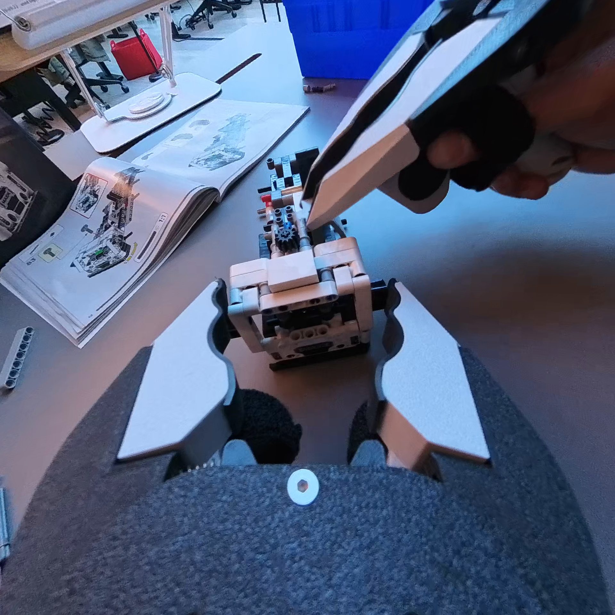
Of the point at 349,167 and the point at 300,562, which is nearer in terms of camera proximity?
the point at 300,562

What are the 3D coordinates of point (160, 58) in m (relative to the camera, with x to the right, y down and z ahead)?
(-1.708, -2.901, 3.001)

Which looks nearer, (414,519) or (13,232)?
(414,519)

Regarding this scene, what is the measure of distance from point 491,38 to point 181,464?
15.9 centimetres

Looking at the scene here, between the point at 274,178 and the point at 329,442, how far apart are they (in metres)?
0.18

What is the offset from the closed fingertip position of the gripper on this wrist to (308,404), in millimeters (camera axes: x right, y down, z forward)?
(1, 74, 7)

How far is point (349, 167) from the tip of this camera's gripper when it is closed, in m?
0.06

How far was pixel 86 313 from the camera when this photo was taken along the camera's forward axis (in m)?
0.23

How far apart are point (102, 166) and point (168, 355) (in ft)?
1.13

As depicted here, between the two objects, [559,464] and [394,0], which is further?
[394,0]

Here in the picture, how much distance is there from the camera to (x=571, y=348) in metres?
0.15

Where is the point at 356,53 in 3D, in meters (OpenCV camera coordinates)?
(0.064, -0.333, 0.338)

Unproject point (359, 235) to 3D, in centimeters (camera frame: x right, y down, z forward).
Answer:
(4.5, -6.2, 22.1)

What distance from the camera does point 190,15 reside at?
3.74m

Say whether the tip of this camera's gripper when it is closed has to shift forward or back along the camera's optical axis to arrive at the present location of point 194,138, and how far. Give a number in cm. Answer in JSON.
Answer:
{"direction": "forward", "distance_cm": 20.4}

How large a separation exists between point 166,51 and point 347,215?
18.08 inches

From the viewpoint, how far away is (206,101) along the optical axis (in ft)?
1.39

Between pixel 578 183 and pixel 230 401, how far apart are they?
302 millimetres

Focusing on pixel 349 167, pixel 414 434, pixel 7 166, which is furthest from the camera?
pixel 7 166

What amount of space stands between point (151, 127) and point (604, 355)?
56.6 cm

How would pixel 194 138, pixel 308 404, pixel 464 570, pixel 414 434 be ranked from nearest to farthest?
pixel 464 570
pixel 414 434
pixel 308 404
pixel 194 138

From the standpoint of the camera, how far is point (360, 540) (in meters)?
0.04

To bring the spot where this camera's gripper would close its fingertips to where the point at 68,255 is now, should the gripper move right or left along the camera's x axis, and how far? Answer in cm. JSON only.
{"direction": "left", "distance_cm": 25.4}

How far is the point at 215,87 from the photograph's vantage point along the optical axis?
435 mm

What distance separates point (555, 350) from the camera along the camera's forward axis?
0.492 ft

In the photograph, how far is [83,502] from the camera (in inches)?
2.00

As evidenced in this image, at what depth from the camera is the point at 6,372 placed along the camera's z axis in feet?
0.67
